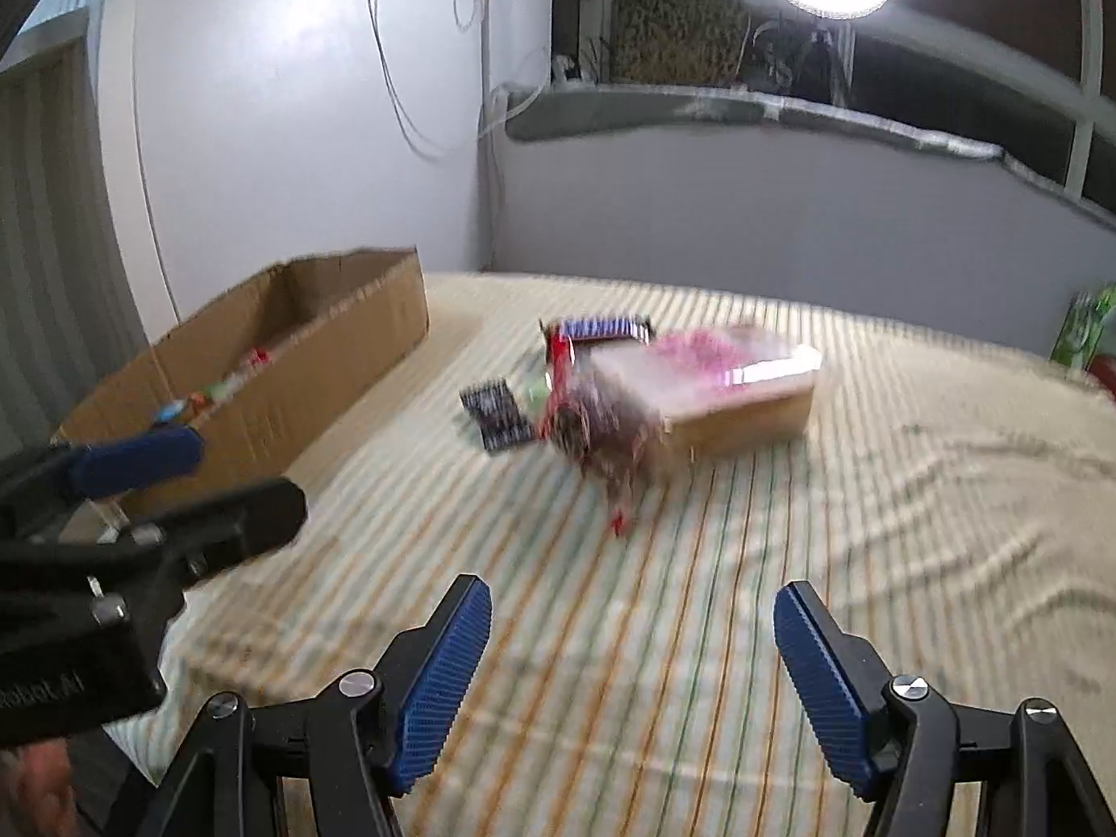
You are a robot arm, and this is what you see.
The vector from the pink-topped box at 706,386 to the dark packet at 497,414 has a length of 10cm.
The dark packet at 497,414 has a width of 3cm.
